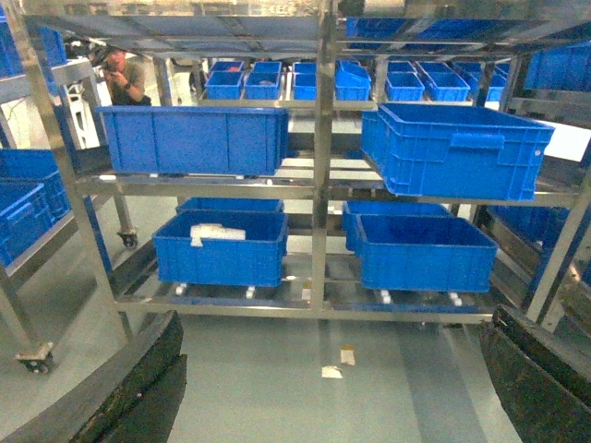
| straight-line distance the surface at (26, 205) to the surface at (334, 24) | 109.5 centimeters |
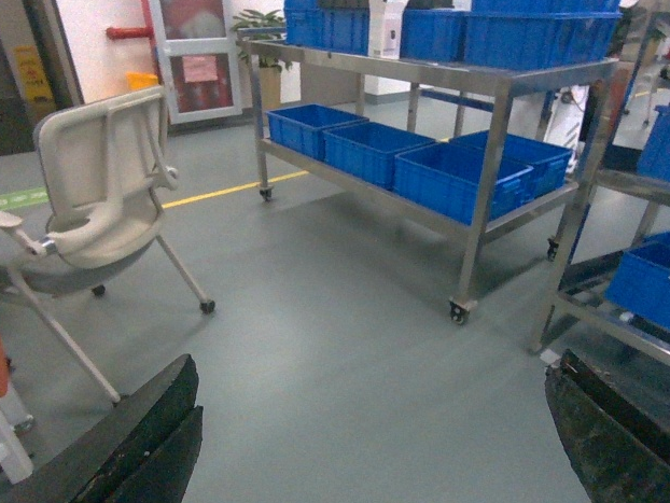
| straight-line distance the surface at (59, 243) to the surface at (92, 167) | 20.0 centimeters |
